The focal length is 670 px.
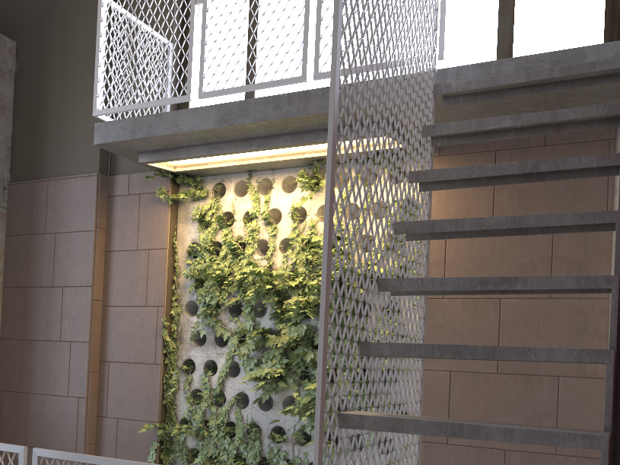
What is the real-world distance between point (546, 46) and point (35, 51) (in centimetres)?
472

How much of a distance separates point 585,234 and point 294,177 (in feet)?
7.69

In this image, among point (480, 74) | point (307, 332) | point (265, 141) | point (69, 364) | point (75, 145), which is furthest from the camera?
point (75, 145)

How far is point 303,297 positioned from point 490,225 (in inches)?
97.6

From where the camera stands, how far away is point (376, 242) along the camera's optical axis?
5130 millimetres

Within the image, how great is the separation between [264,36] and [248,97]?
52 centimetres

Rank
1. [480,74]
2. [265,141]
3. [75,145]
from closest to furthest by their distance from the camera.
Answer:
[480,74]
[265,141]
[75,145]

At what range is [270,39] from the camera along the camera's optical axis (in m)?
5.94

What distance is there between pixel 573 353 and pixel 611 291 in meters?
0.46

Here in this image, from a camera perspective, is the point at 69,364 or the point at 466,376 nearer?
the point at 466,376

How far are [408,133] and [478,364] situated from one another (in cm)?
178

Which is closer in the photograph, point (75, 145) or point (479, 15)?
point (479, 15)

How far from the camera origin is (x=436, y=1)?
13.1 ft

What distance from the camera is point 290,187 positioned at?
5728 millimetres

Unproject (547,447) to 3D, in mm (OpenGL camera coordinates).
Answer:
(1530, -1370, -4126)

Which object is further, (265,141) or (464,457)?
(265,141)

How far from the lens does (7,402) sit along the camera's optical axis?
20.4 ft

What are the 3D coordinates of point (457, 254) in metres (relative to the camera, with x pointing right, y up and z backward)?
(1.02, -0.15, -4.65)

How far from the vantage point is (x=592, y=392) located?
4.08 meters

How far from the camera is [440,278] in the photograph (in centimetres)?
288

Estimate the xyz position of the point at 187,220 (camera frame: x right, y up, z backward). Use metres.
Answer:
(-1.08, 0.10, -5.97)

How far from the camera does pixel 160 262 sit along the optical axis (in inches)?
230

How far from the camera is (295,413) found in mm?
4893
